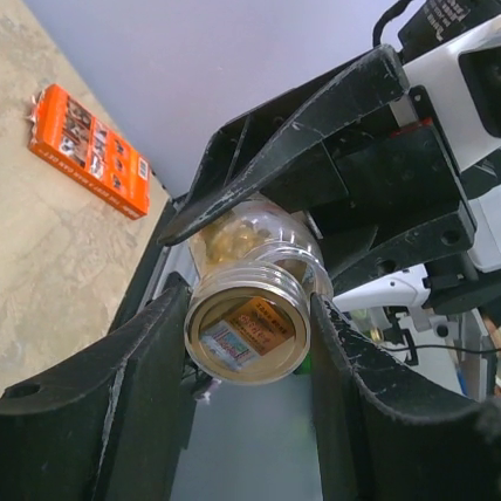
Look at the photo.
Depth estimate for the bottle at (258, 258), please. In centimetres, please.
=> ~15.5 centimetres
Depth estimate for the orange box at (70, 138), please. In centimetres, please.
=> ~53.8 centimetres
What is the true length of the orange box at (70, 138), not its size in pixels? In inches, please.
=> ~7.4 inches
